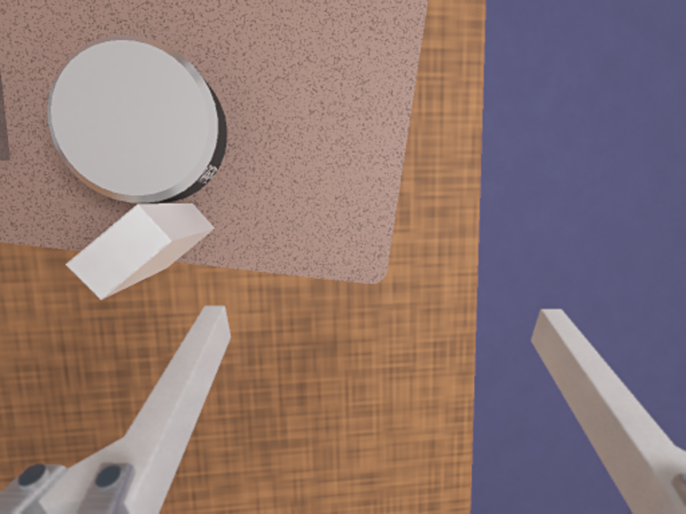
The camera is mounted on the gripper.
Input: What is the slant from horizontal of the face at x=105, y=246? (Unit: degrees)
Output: 0
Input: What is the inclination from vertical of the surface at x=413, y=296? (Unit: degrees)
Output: 90
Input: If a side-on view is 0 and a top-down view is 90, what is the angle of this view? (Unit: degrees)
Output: 80
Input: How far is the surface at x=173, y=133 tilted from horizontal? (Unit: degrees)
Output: 0
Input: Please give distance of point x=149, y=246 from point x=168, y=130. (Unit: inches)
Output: 2.9
